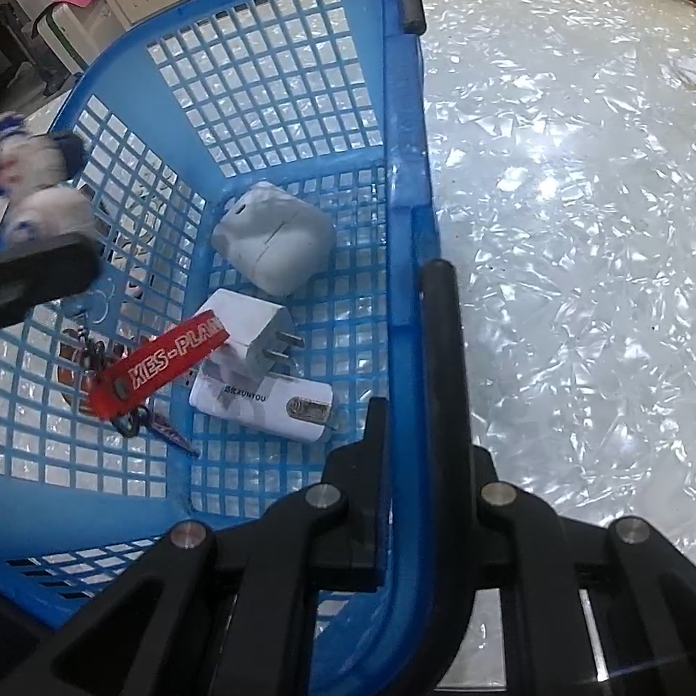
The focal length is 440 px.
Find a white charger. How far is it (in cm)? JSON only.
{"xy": [261, 330], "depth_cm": 20.2}
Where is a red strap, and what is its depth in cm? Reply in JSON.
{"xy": [162, 360], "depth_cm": 15.9}
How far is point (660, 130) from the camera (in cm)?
25.6
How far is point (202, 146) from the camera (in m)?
0.256
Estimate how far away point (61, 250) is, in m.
0.069
